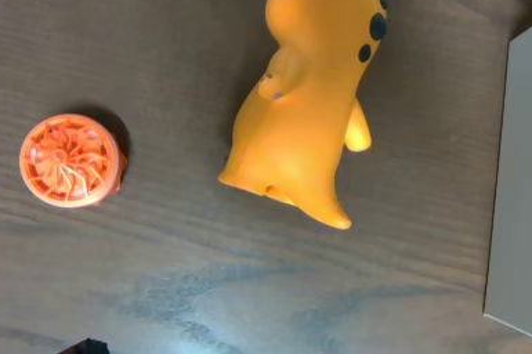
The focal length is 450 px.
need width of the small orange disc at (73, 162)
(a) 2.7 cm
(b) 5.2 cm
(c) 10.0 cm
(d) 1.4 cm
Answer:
b
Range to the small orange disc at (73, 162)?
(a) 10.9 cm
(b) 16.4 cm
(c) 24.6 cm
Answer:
c
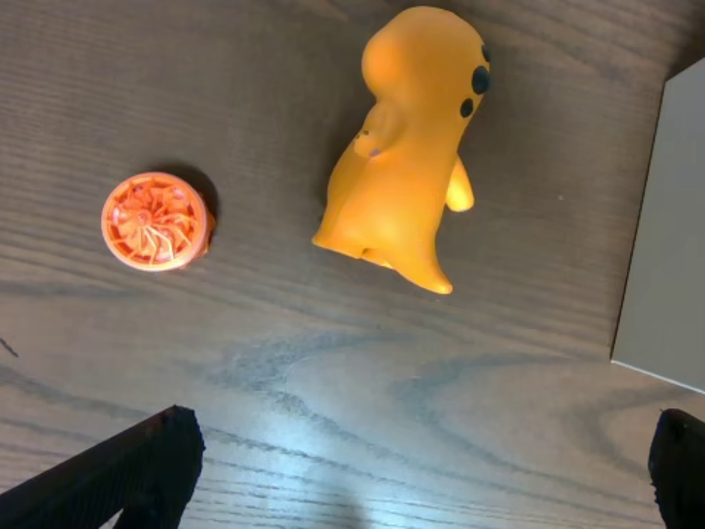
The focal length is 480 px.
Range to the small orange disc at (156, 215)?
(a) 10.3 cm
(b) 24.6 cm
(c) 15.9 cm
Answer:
b
